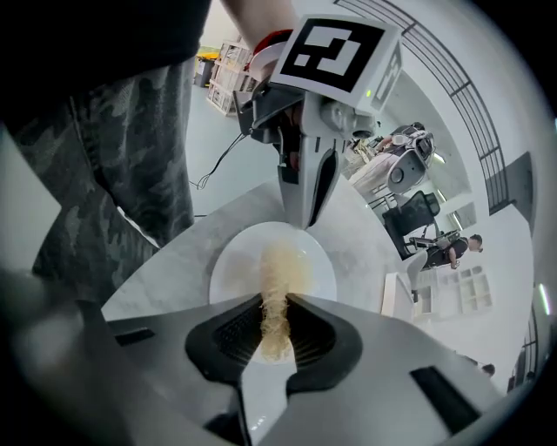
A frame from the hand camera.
The depth gap between the point at (184, 287) and the farther point at (195, 116) is 118 cm.
Of the point at (215, 131) and the point at (325, 121), the one farther from the camera is the point at (215, 131).
The depth of the point at (363, 304) is 20 cm.
As far as I can tell, the point at (246, 270) is 13 cm from the camera.
The point at (363, 304) and the point at (184, 287) are 28 cm apart.
The point at (195, 116) and the point at (246, 270) sit about 216 cm from each other.
The camera's distance to the point at (205, 227) comes out to 13 cm.
